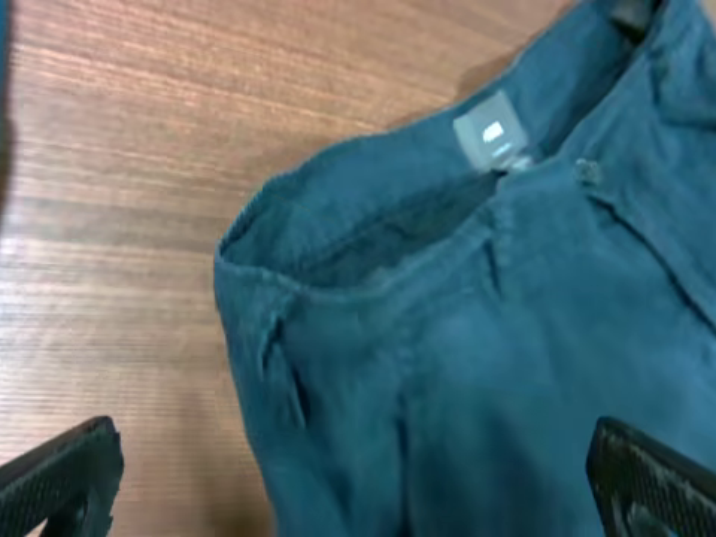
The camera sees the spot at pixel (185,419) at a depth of 16.2 cm.
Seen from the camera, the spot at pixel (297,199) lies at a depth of 19.0 cm.
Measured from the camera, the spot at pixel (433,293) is 20.1 cm away.
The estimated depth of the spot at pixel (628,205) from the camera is 26.2 cm.
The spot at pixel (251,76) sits 19.9 cm from the camera.
